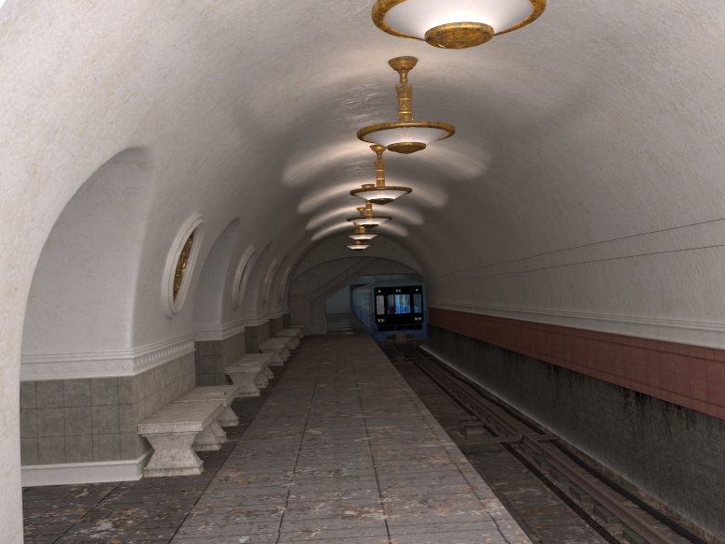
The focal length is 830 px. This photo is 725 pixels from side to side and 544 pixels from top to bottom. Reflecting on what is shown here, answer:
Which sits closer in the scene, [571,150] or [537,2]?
[537,2]

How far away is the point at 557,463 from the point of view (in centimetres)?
1168

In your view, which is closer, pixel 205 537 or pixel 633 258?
pixel 205 537

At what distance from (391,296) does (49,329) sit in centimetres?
2496

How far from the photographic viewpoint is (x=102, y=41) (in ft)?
15.0

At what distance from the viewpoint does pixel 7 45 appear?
3.78 meters

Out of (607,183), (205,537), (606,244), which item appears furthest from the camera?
(606,244)

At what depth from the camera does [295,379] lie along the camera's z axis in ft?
54.2

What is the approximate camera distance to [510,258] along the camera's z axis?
1631 cm

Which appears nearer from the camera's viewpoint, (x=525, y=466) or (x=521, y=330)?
(x=525, y=466)

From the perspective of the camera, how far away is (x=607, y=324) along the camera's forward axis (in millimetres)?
11096

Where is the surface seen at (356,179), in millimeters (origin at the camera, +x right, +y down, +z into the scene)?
(-123, -1900, 17145)

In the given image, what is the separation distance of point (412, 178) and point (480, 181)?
275 centimetres

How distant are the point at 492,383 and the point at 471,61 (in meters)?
13.2

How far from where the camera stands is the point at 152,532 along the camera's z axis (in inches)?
236

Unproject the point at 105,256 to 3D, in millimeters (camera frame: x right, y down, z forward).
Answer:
(-2368, -141, 7705)

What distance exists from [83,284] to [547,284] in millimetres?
8534

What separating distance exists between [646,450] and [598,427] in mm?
1883

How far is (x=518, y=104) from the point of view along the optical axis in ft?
30.5

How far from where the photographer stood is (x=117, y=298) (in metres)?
7.82

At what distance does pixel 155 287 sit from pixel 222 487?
238 cm

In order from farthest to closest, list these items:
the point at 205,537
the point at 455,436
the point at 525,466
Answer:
the point at 455,436 > the point at 525,466 > the point at 205,537

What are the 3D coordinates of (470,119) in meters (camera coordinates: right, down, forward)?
(1.40, -1.97, 10.69)
